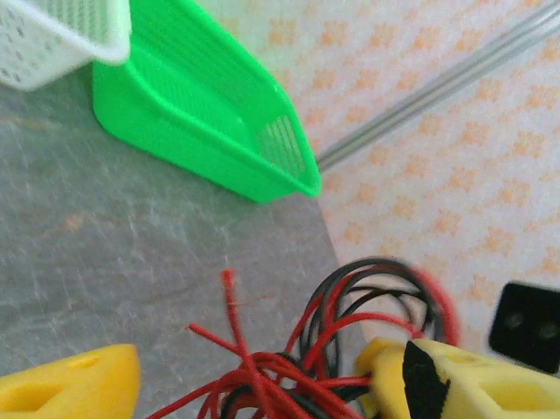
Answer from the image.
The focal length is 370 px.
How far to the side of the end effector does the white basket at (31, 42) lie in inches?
7.2 to the left
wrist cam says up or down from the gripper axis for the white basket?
up
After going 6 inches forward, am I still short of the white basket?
yes
